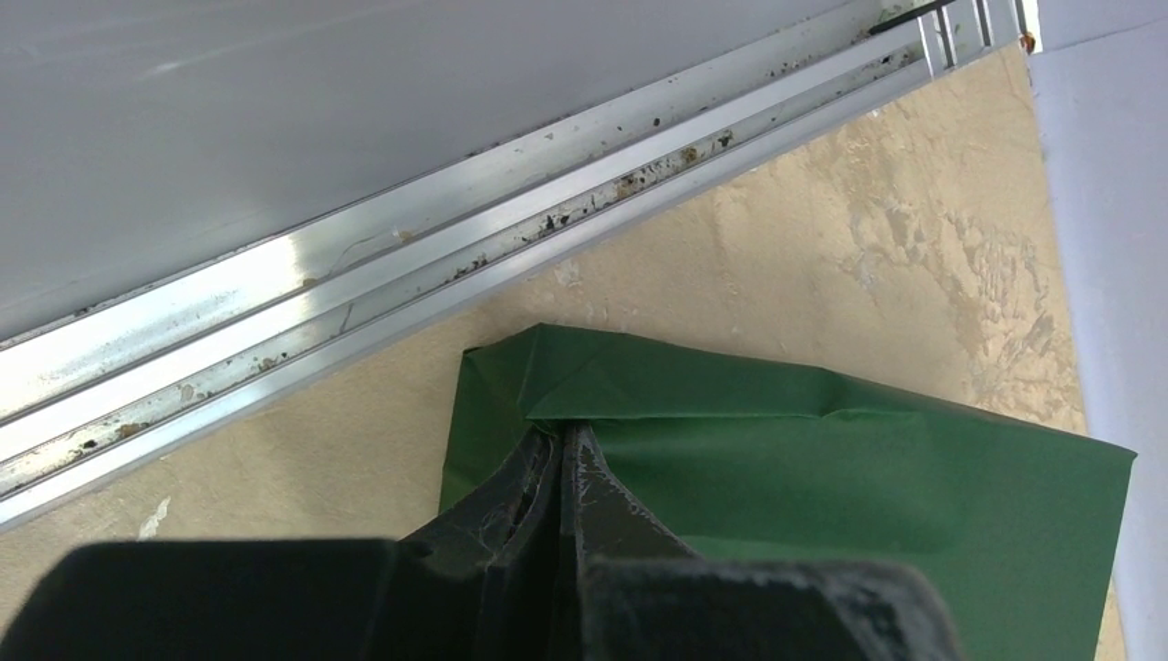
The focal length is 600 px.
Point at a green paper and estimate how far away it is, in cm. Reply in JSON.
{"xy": [792, 462], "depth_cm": 18.2}
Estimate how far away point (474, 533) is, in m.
0.079
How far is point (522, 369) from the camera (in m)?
0.175
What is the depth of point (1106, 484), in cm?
21.3
